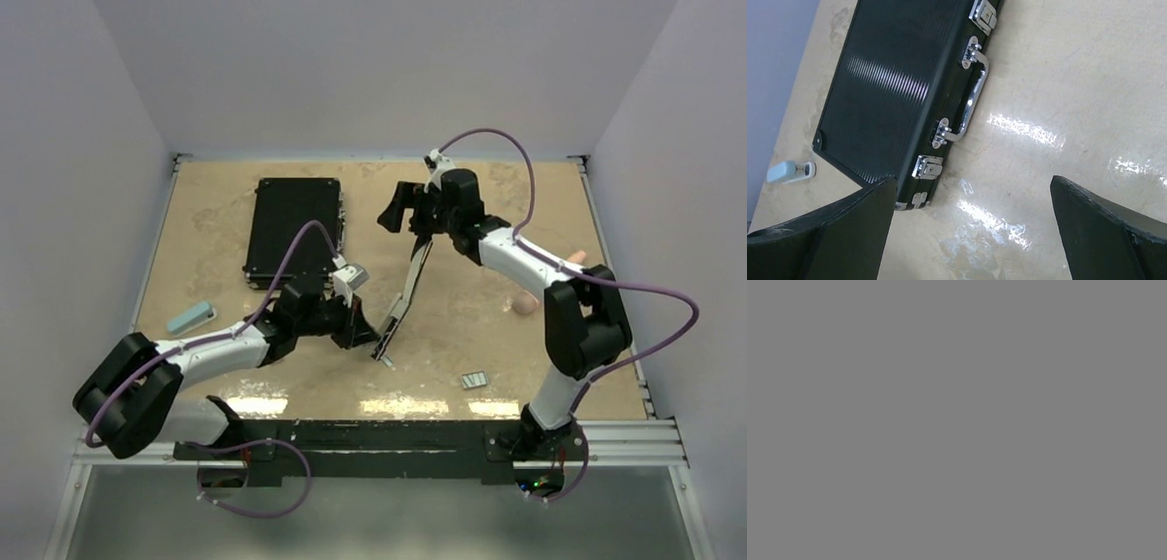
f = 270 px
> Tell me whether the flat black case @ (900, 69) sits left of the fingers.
yes
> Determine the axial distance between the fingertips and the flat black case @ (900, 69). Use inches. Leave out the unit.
7.8
